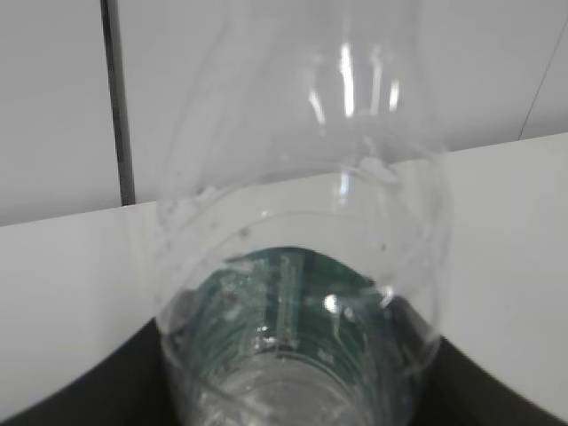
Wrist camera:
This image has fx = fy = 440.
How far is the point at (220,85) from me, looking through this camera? About 276 millimetres
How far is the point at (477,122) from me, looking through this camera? About 425 millimetres
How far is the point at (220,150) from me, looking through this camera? About 301 millimetres
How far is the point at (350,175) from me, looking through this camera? About 351 millimetres
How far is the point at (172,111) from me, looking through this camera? About 271 millimetres
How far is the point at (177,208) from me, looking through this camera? About 289 millimetres
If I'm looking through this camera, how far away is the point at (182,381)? About 100 millimetres
